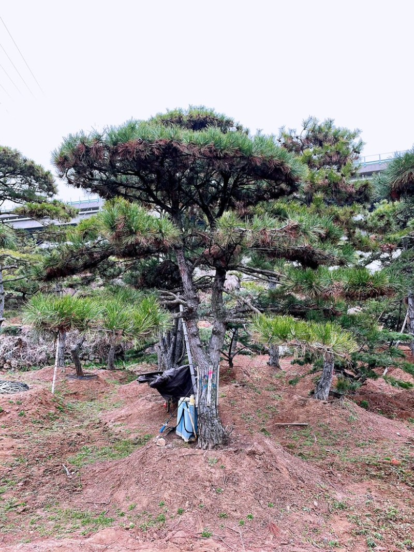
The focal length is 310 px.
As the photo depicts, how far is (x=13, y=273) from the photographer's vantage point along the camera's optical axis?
10.6m

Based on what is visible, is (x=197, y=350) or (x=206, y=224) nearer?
(x=197, y=350)

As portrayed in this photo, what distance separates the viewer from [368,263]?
5406 mm

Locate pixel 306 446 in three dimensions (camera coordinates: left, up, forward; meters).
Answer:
(-1.30, -2.22, 4.05)

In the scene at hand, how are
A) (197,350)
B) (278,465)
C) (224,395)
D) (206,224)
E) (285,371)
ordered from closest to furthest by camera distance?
1. (278,465)
2. (197,350)
3. (206,224)
4. (224,395)
5. (285,371)

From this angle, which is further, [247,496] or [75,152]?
[75,152]

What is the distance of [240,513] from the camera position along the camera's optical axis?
2535mm

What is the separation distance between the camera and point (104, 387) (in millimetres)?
7699

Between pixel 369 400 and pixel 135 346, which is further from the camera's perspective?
pixel 369 400

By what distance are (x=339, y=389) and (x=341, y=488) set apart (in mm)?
2418

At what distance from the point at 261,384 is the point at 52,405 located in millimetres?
4248

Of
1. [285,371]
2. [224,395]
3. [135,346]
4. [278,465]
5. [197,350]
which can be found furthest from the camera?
[285,371]

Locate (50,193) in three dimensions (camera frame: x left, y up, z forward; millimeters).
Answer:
(3916, 2065, 7816)

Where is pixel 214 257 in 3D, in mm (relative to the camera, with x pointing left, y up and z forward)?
(-87, 209, 3594)

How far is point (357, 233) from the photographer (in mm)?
5699

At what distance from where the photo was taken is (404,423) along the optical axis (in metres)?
5.09

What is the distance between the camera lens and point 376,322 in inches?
184

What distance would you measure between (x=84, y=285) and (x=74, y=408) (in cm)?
297

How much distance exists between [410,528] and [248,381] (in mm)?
4797

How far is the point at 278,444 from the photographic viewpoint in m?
3.95

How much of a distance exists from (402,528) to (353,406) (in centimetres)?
285

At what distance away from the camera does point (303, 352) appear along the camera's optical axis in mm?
2387

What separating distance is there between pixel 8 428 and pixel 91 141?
417 cm
